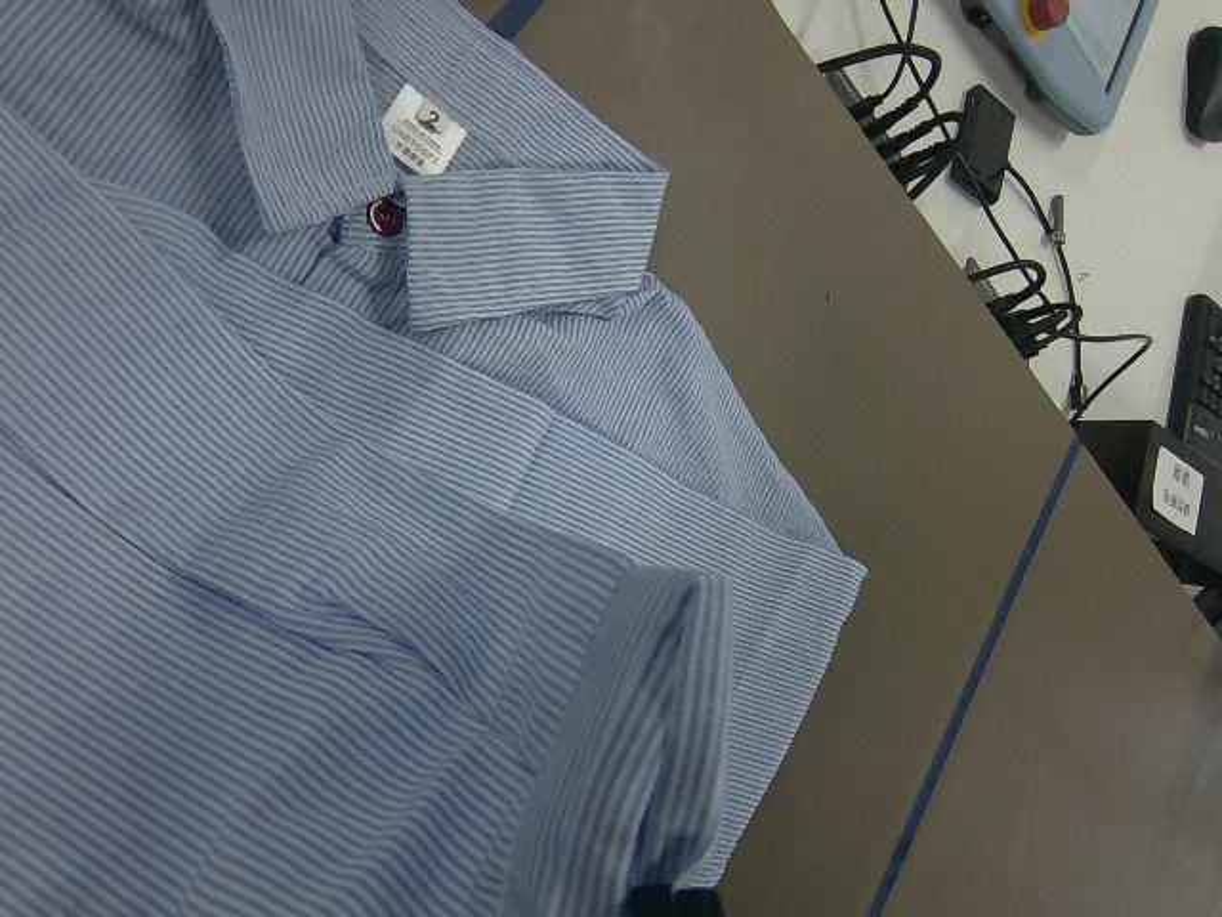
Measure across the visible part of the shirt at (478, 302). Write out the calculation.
Real size ≈ 21.6 cm
Endpoints: (228, 601), (617, 137)
Apparent size = √((617 - 228)² + (601 - 137)²) = 605 px
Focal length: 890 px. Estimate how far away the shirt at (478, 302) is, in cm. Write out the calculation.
Distance from the camera = focal length · real size / apparent size = 890 · 21.6 / 605 = 31.8 cm
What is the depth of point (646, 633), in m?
0.18
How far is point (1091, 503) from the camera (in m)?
0.55
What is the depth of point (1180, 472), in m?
0.69
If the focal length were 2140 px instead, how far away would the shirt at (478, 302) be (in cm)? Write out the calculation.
Distance from the camera = focal length · real size / apparent size = 2140 · 21.6 / 605 = 76.4 cm
